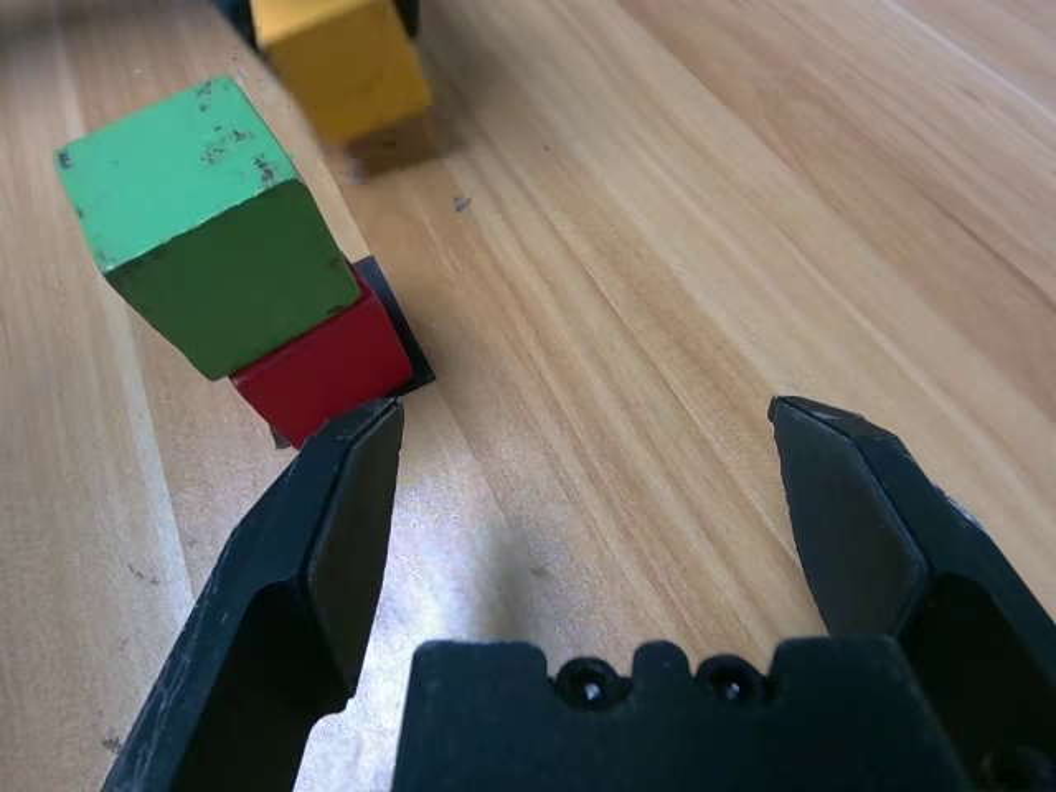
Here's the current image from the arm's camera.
the pale green matte cube how wide
(in centimetres) Write numbers in words.
four centimetres

From the image, estimate how long the pale green matte cube really is. (in centimetres) Write numbers in words.
six centimetres

